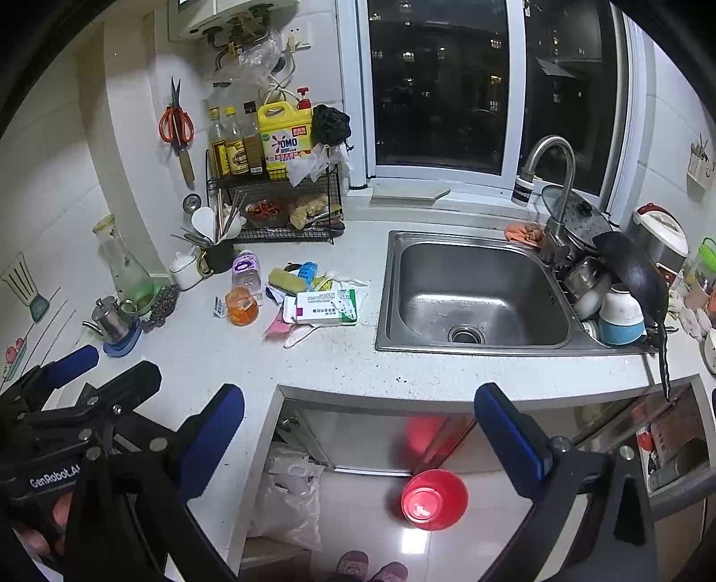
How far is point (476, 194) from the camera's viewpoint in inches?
29.72

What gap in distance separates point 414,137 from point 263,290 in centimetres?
61.5

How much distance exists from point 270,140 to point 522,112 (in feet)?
2.42

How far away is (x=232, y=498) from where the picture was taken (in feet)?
0.90

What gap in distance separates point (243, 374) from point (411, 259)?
0.51 meters

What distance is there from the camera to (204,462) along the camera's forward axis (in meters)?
0.07

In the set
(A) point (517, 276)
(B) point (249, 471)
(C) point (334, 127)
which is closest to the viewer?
(B) point (249, 471)

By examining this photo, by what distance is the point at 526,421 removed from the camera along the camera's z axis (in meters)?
0.07

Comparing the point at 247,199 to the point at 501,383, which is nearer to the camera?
the point at 501,383

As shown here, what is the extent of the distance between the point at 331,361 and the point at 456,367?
207mm

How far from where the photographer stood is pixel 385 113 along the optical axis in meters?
0.66

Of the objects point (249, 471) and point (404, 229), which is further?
point (404, 229)

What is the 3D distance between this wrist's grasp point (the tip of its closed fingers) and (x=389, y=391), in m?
0.29

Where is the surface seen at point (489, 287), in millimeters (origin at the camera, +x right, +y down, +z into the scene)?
(385, -52, 760)

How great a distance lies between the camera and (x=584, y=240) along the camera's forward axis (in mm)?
536

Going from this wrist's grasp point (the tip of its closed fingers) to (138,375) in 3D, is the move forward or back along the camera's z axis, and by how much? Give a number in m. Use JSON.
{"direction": "back", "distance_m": 0.032}

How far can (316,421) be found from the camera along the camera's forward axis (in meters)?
0.55

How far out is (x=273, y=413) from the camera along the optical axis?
0.40 metres

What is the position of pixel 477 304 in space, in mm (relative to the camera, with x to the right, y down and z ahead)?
(353, -1, 783)

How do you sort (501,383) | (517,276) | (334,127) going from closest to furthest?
1. (501,383)
2. (334,127)
3. (517,276)

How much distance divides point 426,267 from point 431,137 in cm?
40.5

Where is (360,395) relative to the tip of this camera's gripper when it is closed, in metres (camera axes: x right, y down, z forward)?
(-0.003, 0.100, 0.272)

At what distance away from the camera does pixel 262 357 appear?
18.04 inches

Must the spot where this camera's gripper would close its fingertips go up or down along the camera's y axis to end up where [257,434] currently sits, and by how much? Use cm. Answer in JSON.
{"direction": "down", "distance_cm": 15.5}

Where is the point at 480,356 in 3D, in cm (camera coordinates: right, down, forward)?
(20.6, 8.8, 43.7)

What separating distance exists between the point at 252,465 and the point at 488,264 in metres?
0.74
